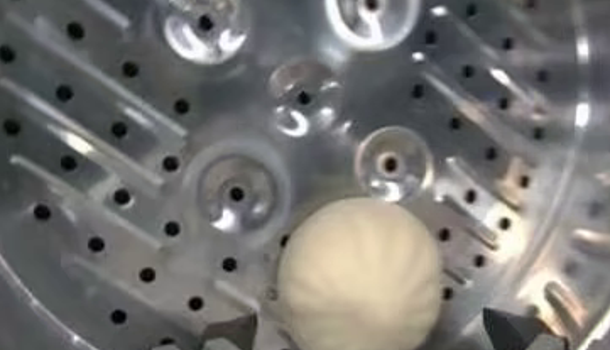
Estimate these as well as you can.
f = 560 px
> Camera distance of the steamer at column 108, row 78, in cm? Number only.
23
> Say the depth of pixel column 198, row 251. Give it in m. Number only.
0.25
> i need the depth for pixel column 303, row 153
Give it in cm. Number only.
25
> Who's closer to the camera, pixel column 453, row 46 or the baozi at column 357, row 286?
baozi at column 357, row 286
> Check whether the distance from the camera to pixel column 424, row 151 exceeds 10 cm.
Yes.
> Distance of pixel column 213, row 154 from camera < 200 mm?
No.
